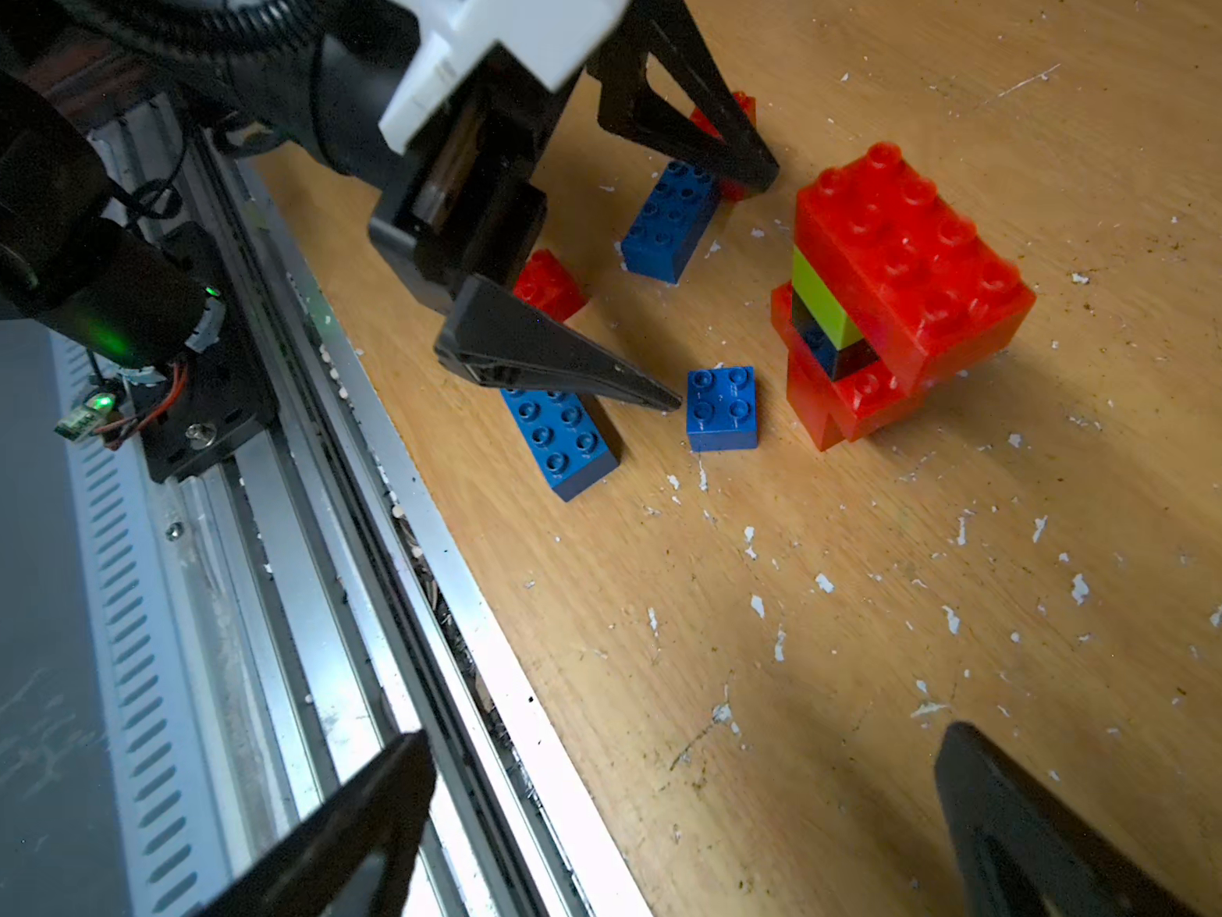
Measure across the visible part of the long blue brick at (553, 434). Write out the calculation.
True span ≈ 3.2 cm
Opposite edges: (529, 449), (590, 413)
Apparent span = √((590 - 529)² + (449 - 413)²) = 71 px
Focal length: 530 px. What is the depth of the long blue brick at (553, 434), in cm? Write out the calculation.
Depth = focal length × true span / apparent span = 530 × 3.2 / 71 = 23.9 cm
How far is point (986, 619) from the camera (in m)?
0.20
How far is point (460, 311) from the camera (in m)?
0.15
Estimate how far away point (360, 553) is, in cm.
27.1
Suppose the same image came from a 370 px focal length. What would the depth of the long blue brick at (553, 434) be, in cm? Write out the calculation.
Depth = focal length × true span / apparent span = 370 × 3.2 / 71 = 16.7 cm
